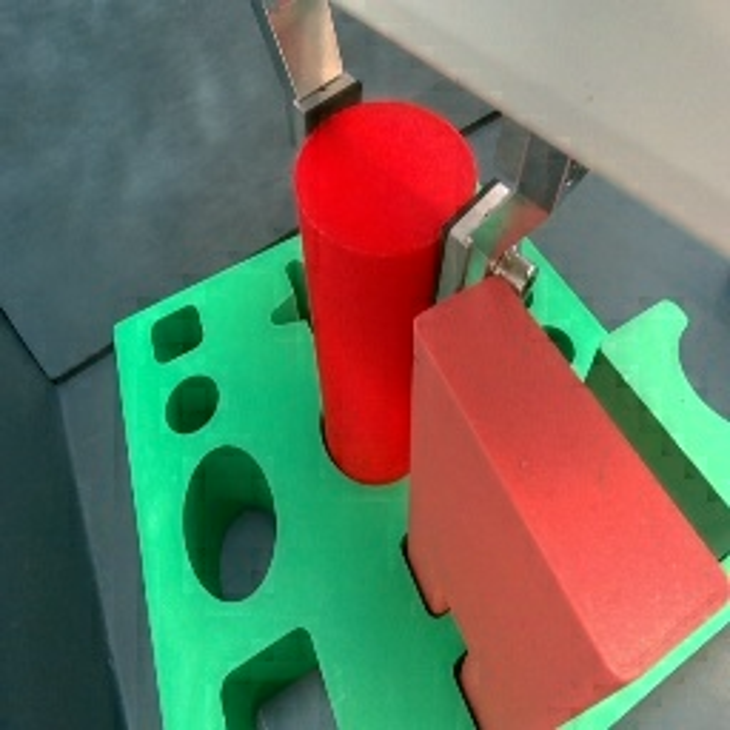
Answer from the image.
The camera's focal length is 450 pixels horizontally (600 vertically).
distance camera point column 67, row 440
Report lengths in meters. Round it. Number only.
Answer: 0.28
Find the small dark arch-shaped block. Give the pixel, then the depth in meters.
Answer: Not in frame.
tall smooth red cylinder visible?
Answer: Yep.
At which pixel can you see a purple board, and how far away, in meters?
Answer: Not in frame.
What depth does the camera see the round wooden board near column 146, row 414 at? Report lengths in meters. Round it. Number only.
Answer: Can't see any round wooden board.
